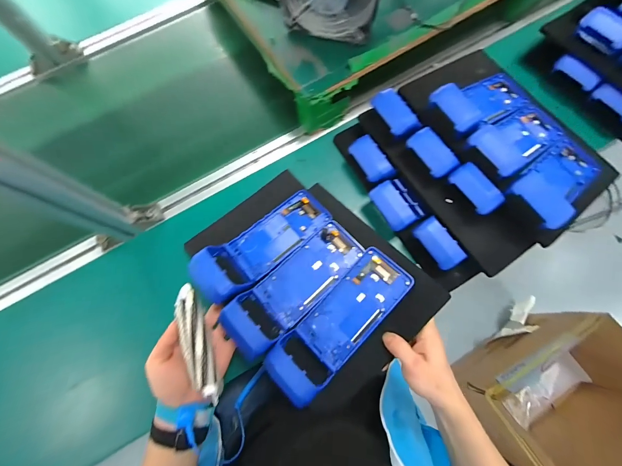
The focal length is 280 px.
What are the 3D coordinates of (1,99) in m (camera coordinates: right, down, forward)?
(-0.714, -0.309, 0.653)

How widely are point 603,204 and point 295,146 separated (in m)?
1.611

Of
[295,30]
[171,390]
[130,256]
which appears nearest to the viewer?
[171,390]

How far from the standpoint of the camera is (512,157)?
43.9 centimetres

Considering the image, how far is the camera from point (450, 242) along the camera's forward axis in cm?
43.9

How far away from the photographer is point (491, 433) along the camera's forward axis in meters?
0.930

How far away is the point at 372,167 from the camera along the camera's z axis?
47.0 cm

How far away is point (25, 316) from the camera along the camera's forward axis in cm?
50.5

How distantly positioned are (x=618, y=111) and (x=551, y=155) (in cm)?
17.1

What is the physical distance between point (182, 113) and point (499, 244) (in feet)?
2.237

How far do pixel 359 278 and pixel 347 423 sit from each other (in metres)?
0.186

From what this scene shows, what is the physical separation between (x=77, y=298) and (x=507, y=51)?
100.6 centimetres

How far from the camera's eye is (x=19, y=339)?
511 mm

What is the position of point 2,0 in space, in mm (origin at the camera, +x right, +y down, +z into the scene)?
(-568, -428, 521)

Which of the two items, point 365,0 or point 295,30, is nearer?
point 365,0

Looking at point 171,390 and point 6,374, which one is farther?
point 6,374

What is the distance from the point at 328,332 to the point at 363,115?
0.383 metres

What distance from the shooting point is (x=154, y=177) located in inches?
22.14

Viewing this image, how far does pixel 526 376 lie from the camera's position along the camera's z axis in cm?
78.3

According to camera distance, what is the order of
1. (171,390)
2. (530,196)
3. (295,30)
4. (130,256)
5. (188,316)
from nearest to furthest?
(188,316)
(171,390)
(530,196)
(295,30)
(130,256)

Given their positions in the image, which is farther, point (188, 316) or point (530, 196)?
point (530, 196)

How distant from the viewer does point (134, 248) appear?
53.3cm

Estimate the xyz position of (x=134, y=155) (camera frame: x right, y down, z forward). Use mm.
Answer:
(-348, -154, 557)
